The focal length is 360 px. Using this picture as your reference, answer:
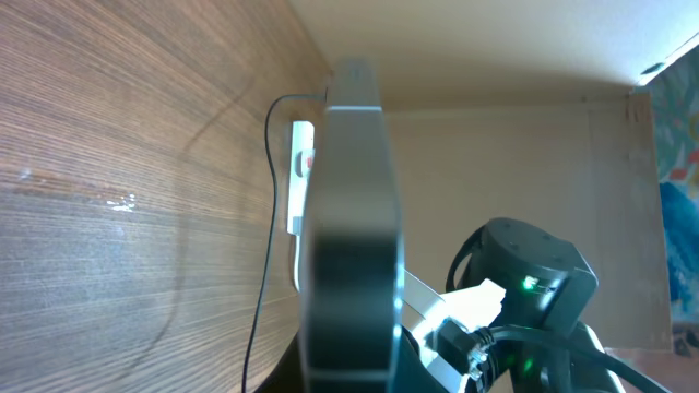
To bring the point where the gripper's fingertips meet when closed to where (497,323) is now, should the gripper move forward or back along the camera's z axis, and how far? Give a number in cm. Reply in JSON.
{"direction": "forward", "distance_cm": 13.4}

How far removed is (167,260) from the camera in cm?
34.9

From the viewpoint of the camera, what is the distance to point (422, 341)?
0.517 feet

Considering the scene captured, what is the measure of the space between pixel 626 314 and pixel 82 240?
3.471 ft

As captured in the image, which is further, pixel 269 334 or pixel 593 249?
pixel 593 249

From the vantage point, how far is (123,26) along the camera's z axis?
0.976 feet

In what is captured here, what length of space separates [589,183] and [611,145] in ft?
0.38

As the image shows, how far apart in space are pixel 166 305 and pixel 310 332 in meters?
0.35

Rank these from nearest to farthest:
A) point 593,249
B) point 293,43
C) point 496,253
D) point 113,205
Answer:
point 496,253 < point 113,205 < point 293,43 < point 593,249

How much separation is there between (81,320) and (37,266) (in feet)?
0.18

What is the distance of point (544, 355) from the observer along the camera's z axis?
0.764 ft

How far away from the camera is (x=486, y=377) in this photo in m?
0.23

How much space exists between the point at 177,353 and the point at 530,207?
867 millimetres

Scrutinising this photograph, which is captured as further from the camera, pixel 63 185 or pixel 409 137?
pixel 409 137

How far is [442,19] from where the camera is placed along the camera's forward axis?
0.65 m

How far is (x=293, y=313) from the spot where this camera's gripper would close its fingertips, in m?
0.59

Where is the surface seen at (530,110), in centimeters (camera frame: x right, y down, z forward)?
(49.5, -23.8, 96.8)

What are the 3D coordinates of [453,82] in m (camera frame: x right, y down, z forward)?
(0.258, -0.287, 0.882)

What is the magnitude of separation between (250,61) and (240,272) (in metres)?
0.29

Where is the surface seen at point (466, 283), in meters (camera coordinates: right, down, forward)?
(0.079, 0.058, 0.241)

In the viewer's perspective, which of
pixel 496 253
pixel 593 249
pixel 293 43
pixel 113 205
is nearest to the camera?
pixel 496 253

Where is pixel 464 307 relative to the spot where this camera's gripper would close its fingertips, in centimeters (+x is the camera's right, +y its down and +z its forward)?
(5.6, 1.9, 7.5)

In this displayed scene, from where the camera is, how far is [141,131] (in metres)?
0.32

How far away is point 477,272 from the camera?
23.1cm

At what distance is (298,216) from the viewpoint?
62.0 cm

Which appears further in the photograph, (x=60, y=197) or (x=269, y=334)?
(x=269, y=334)

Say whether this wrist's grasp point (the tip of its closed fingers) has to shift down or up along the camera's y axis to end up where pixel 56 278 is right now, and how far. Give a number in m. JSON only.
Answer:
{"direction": "down", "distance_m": 0.024}
